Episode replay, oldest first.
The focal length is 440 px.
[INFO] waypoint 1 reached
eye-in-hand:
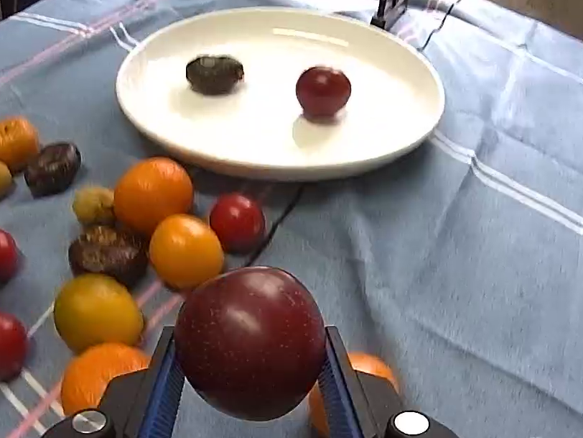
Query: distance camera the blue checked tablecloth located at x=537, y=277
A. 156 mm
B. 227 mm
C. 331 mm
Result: B
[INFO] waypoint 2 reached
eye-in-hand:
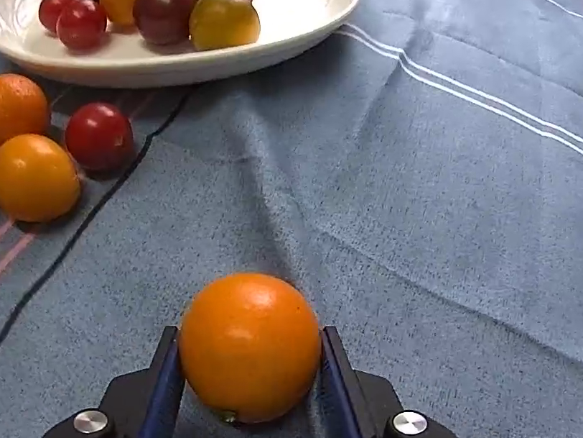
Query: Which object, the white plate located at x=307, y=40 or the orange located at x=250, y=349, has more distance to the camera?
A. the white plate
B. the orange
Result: A
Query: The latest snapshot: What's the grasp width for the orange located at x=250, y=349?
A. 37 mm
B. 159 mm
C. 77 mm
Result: A
